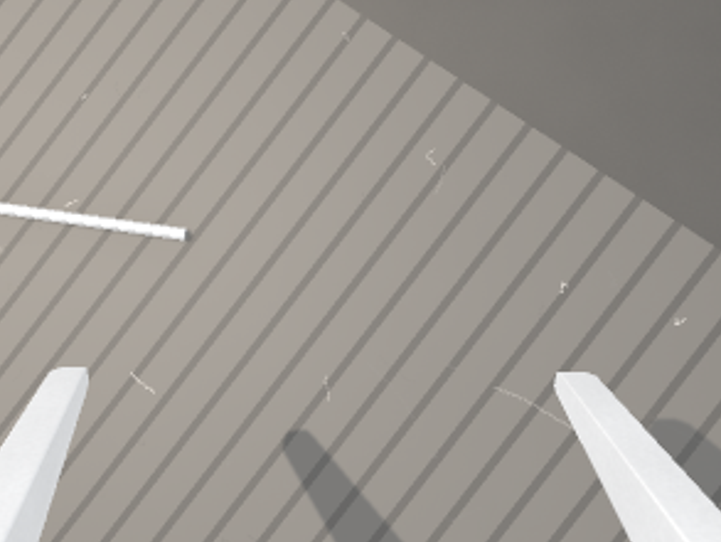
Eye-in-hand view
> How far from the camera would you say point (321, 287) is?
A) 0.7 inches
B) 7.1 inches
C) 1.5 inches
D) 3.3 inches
B
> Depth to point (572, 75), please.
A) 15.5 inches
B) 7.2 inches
B
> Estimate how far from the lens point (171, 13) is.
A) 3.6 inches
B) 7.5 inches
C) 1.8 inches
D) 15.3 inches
B
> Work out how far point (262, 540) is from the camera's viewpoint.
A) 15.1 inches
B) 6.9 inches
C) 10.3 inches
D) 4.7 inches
B
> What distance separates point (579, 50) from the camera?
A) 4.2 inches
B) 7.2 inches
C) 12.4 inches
B
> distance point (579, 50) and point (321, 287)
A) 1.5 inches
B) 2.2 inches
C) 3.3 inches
C
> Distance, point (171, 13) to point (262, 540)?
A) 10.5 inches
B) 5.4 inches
B
